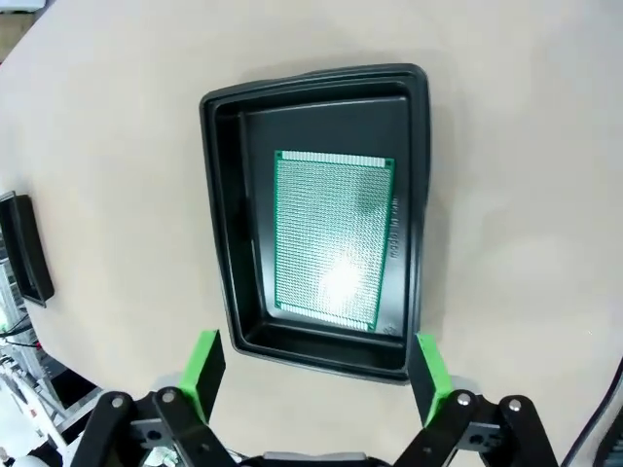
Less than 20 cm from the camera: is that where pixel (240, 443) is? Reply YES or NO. NO
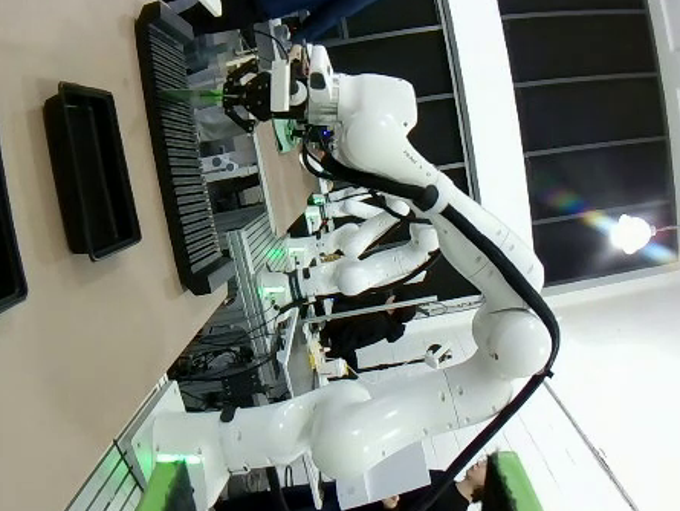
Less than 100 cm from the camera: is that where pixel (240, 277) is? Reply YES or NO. NO
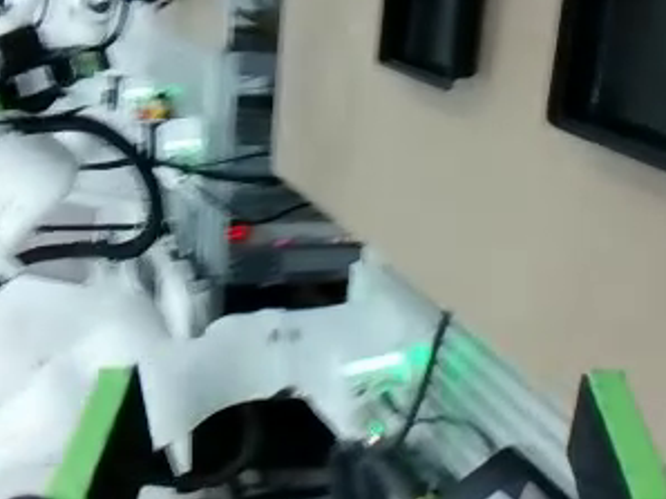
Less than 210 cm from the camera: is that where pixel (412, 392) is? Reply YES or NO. YES
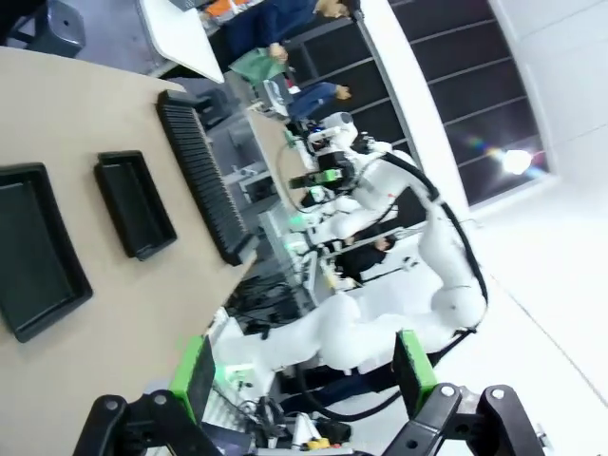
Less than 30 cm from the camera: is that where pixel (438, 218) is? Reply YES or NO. NO
